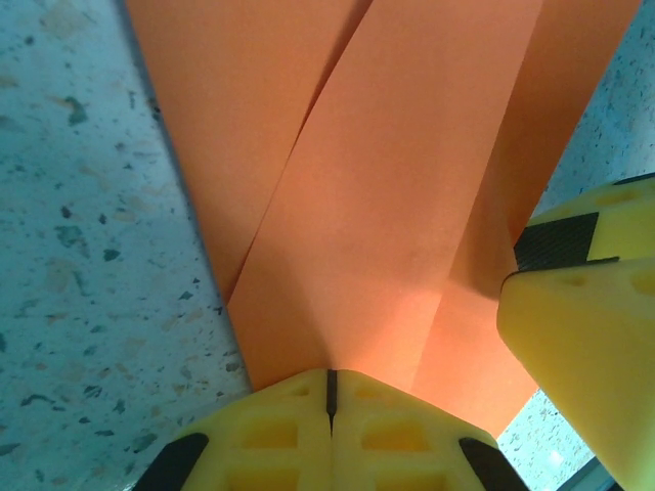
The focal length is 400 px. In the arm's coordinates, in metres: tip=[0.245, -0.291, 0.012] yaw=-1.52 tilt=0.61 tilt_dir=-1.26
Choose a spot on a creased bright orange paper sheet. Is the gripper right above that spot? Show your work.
Creased bright orange paper sheet: at (335, 127)
Going straight down, the gripper lands at: (327, 385)
Error right in the image ~ 0.001 m
Error up in the image ~ 0.060 m
Image right, in the arm's axes = (cos(yaw), sin(yaw)) = (cos(-1.52), sin(-1.52)) = (0.051, -0.999)
Image up, in the arm's axes = (-sin(yaw), cos(yaw)) = (0.999, 0.051)
Move = error right * image right + error up * image up = 0.001 * (0.051, -0.999) + 0.060 * (0.999, 0.051) = (0.060, 0.002) m
Target = tip + move = (0.245, -0.291) + (0.060, 0.002) = (0.305, -0.289) m
Distance to move = sqrt(0.060**2 + 0.002**2) = 0.060 m
Lined up (within 0.02 m)? 0.060 >= 0.02, so no
